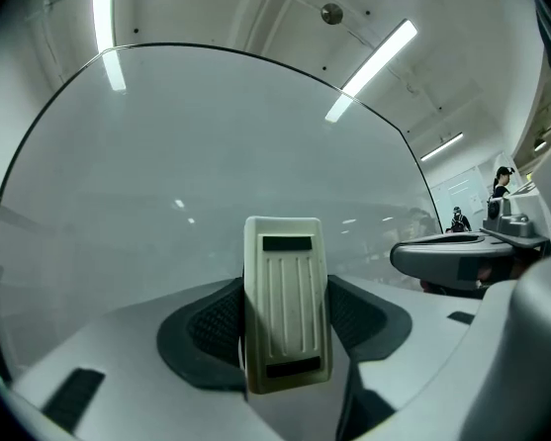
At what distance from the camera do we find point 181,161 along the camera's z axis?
14.8 cm

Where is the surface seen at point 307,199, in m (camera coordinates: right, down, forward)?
(0.043, -0.029, 0.197)

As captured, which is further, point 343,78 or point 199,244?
point 343,78

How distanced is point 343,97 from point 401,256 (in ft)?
1.82

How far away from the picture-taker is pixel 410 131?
105.60 inches

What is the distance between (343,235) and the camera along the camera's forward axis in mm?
202

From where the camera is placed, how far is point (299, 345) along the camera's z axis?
0.246 ft

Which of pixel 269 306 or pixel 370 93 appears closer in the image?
pixel 269 306

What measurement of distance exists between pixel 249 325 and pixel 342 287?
0.186ft

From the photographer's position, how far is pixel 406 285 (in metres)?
0.23

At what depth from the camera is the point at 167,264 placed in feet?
0.40

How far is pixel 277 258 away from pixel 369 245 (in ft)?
0.65

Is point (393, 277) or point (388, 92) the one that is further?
point (388, 92)

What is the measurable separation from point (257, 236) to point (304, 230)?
0.102ft

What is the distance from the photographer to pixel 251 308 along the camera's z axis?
80 millimetres

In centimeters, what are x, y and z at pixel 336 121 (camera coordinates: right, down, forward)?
(14.9, -24.2, 30.1)

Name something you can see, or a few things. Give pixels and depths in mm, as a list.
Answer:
- board (191,174): 149 mm
- eraser (282,303): 83 mm

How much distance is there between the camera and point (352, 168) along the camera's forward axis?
10.27 inches
